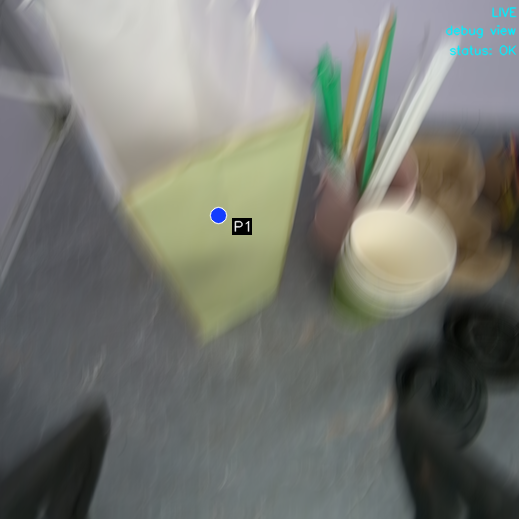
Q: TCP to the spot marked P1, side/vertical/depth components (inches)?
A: 0.5 in left, 1.0 in up and 4.4 in forward.
